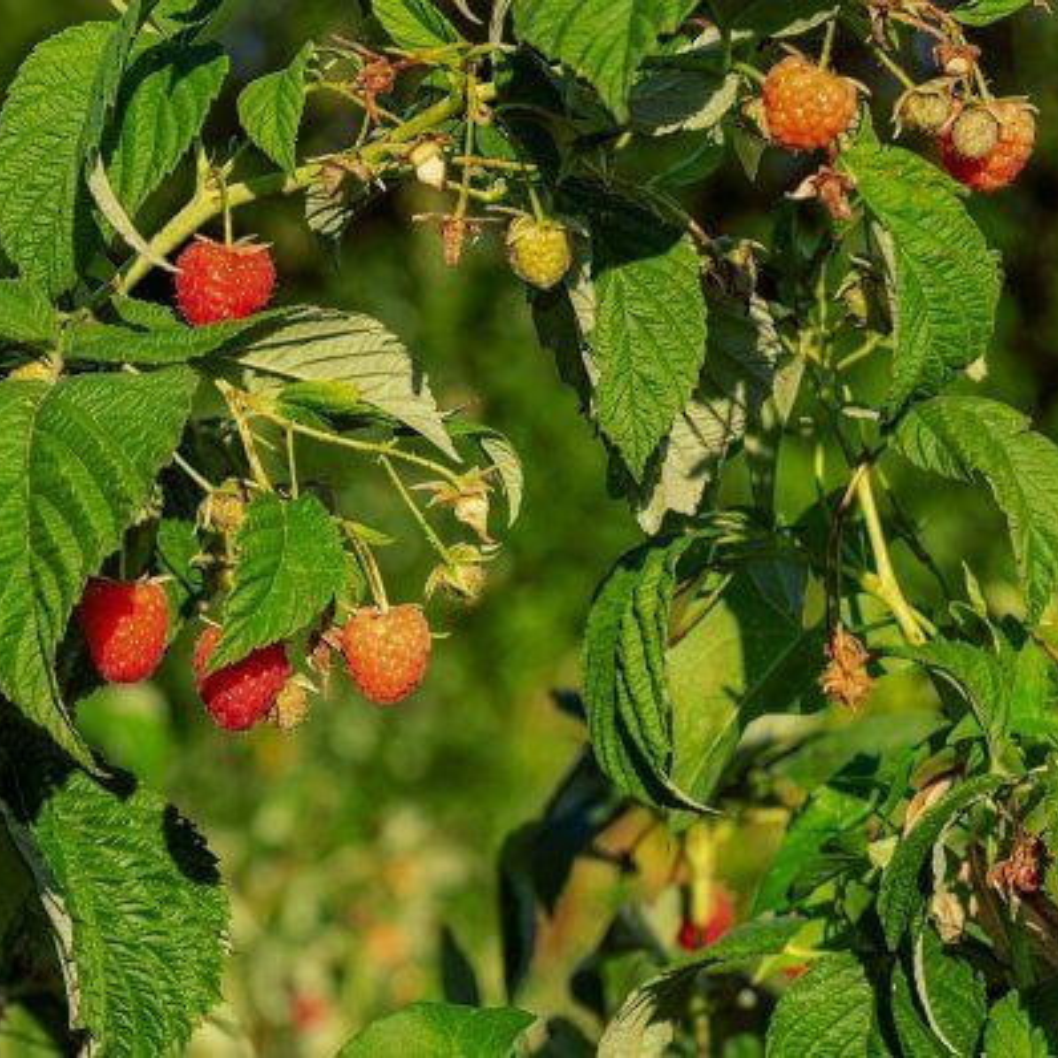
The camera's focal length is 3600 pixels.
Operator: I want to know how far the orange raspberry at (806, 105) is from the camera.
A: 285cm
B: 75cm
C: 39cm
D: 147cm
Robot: B
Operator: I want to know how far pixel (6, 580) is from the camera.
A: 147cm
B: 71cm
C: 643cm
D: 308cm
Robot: B
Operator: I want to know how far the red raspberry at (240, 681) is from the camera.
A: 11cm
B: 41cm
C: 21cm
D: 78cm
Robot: D
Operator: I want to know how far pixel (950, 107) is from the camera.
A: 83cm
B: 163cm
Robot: A
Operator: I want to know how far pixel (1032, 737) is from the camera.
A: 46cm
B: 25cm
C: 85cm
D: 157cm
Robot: C
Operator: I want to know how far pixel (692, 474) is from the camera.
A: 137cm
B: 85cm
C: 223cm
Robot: B
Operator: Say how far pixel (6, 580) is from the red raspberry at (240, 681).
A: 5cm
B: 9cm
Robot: B
